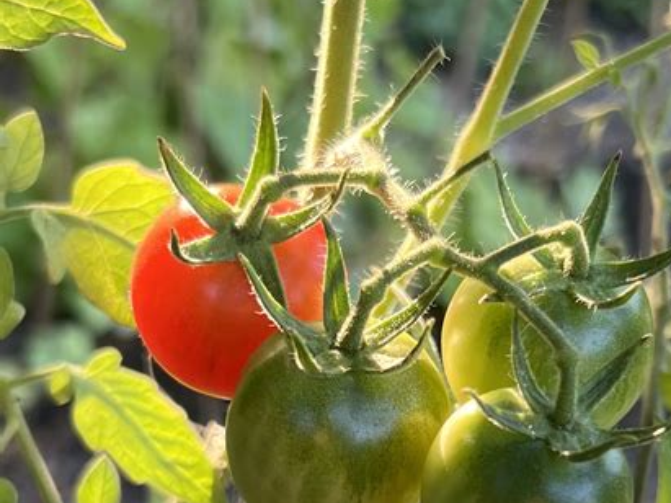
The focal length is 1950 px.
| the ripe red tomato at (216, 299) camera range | 296 mm |
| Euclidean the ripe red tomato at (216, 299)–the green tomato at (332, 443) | 34 mm |
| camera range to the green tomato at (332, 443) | 276 mm |
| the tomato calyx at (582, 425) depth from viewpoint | 269 mm |
